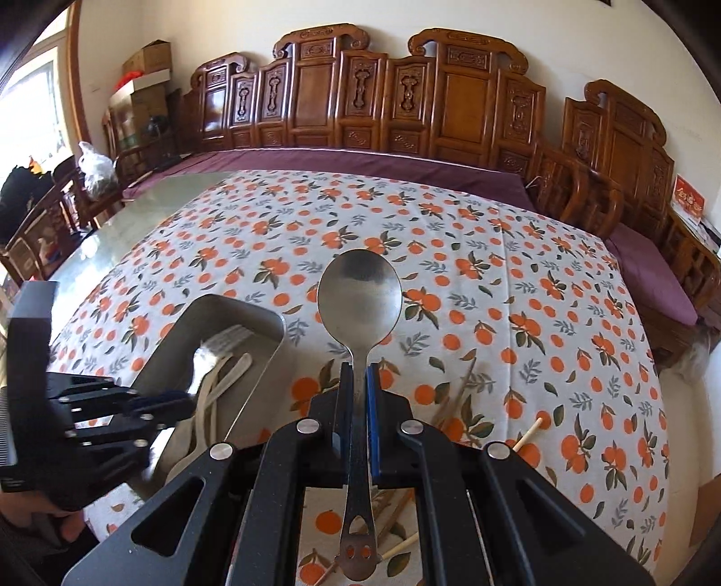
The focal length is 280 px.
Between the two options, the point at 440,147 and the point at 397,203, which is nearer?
the point at 397,203

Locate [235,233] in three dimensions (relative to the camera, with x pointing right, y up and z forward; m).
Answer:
(-0.218, 0.124, 0.443)

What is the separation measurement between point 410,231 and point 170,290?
1.285ft

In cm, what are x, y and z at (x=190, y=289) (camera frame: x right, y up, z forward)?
(-24.3, 2.1, 34.9)

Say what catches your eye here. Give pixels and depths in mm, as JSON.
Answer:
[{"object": "metal spoon", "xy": [358, 298], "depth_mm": 139}, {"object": "orange-print tablecloth", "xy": [495, 253], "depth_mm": 399}]

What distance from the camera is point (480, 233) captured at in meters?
0.44

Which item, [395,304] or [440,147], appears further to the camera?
[440,147]

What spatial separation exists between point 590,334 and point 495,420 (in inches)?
8.41

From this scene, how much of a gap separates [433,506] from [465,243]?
0.42m

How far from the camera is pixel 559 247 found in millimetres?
423

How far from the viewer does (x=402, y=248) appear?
403mm

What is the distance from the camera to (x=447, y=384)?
25.3 centimetres

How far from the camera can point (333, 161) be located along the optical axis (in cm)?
100.3

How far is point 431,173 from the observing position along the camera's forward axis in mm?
911

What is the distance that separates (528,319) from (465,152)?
0.98 metres

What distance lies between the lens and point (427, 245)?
40.8cm

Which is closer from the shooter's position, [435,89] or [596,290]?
[596,290]

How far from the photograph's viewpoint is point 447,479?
5.5 cm
